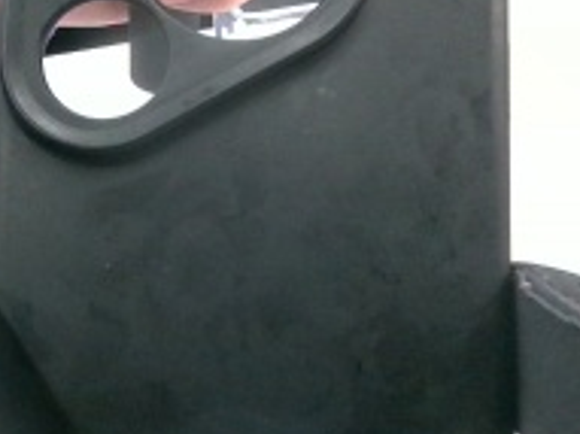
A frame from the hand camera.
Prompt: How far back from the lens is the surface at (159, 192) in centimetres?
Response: 8.1 cm

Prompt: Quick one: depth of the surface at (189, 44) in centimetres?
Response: 8.2 cm

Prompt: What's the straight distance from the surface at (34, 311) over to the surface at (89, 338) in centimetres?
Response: 0.8 cm

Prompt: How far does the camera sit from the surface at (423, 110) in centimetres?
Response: 8.8 cm

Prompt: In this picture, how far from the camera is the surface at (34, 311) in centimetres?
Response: 7.7 cm

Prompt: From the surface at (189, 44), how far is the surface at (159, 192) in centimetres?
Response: 1.9 cm

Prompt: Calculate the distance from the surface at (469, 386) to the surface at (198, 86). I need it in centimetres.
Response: 5.0 cm

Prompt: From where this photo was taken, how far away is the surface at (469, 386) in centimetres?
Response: 8.6 cm

